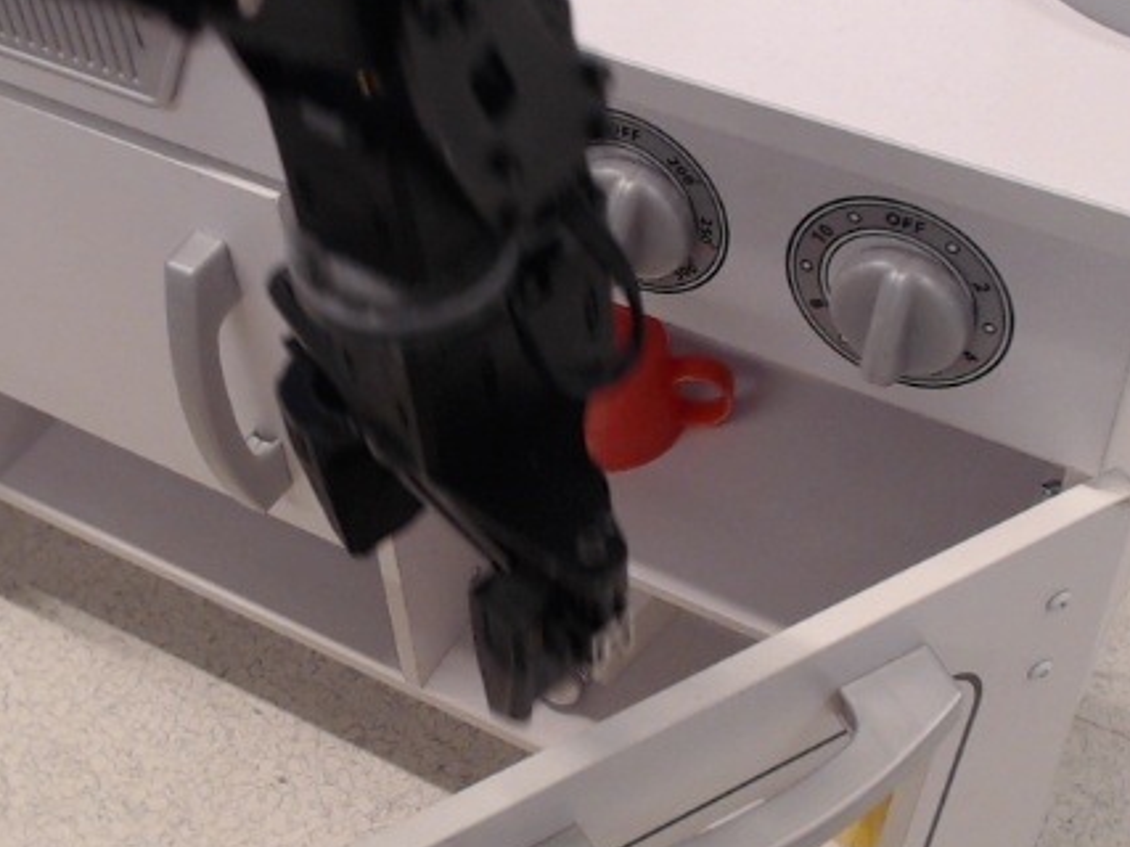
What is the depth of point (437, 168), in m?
0.235
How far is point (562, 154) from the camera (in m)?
0.246
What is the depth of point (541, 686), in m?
0.331
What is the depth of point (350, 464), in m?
0.338
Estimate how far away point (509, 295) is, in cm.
26.0
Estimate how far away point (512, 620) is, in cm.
29.1
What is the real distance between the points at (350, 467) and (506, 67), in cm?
13.7
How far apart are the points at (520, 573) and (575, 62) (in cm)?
10.2
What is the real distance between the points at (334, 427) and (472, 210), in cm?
10.3
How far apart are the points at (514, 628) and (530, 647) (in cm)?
0.6
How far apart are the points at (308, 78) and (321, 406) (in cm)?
9.7
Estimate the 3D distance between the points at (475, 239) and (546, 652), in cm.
8.8
